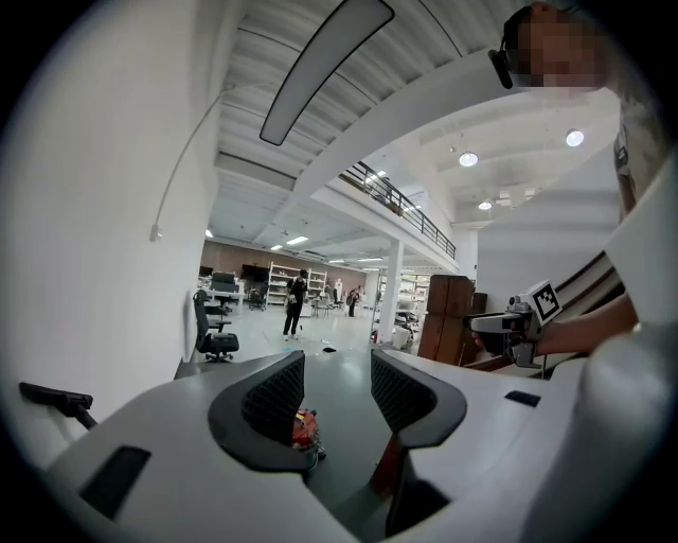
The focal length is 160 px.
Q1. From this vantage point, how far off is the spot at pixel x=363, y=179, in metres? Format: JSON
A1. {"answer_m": 3.032}

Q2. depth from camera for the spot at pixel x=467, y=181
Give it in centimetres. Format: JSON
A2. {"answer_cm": 454.9}

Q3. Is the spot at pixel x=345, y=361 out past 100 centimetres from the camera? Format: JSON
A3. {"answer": true}

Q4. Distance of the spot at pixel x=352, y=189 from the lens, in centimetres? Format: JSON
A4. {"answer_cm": 246.6}

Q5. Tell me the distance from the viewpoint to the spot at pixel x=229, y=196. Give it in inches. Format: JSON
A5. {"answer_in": 104.5}

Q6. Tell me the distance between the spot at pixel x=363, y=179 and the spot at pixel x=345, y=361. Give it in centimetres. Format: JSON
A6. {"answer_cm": 339.9}

